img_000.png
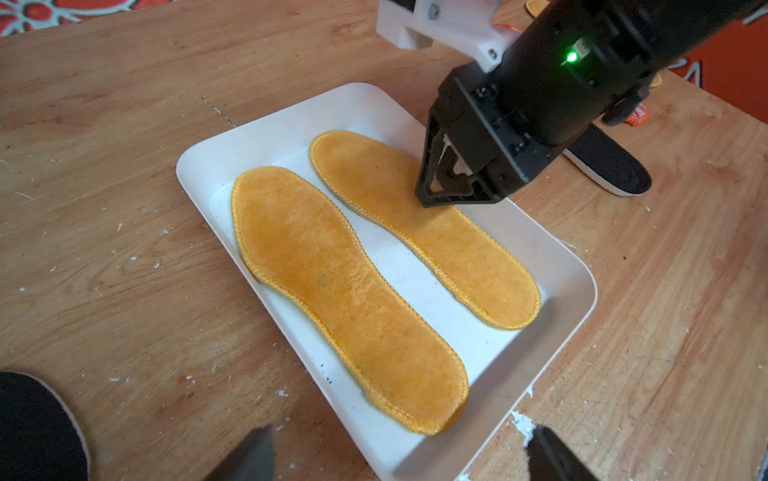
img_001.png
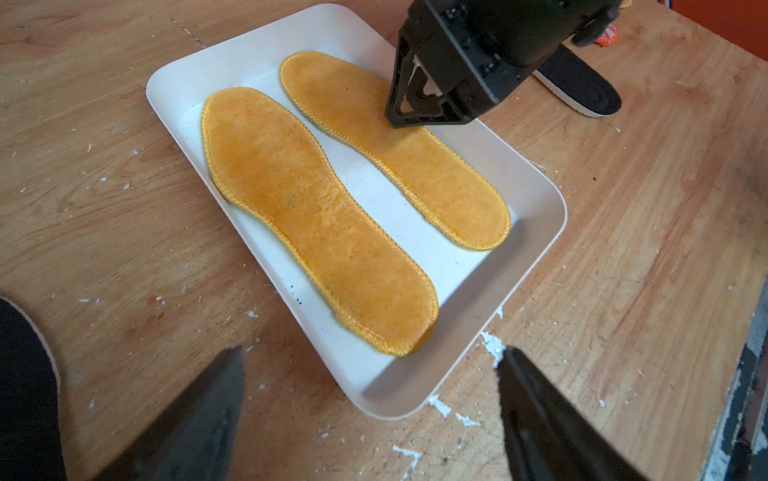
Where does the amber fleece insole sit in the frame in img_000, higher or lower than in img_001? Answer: Lower.
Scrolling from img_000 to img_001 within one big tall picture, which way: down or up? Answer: Down.
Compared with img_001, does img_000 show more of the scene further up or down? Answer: Up.
